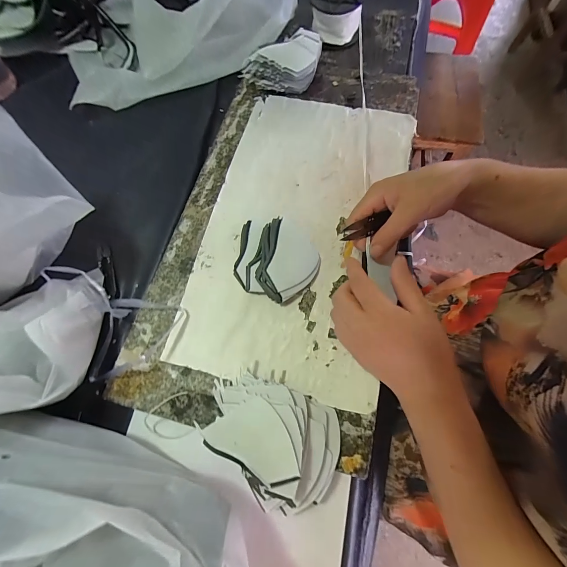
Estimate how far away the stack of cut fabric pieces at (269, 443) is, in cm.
27.3
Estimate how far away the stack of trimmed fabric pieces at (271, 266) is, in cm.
35.2
